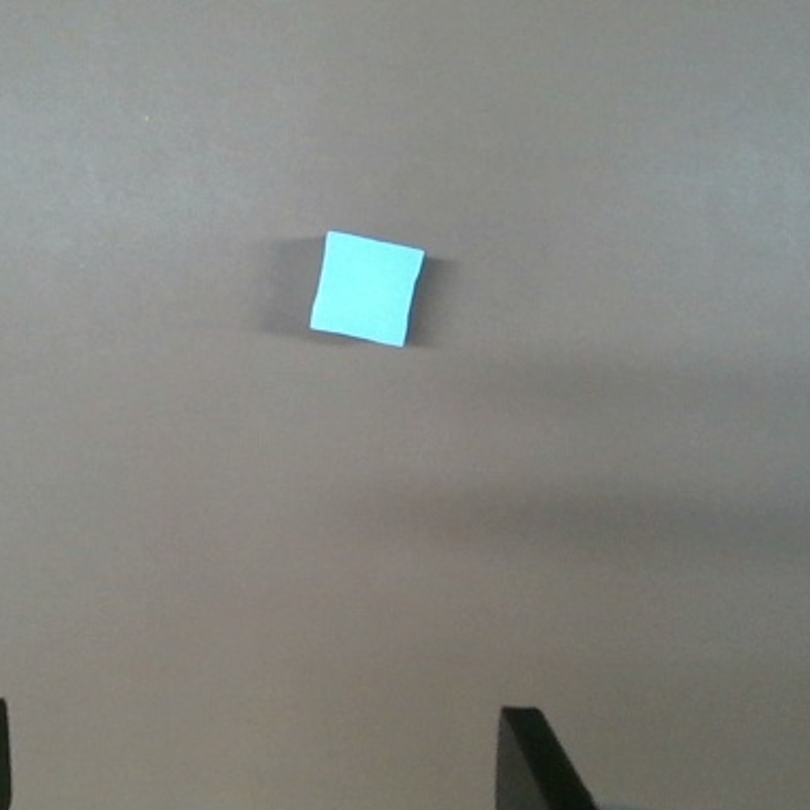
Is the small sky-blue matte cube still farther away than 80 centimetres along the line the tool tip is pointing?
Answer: No.
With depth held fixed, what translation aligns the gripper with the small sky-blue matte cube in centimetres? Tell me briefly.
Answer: Roughly 4.5 centimetres to the right and 11.9 centimetres up.
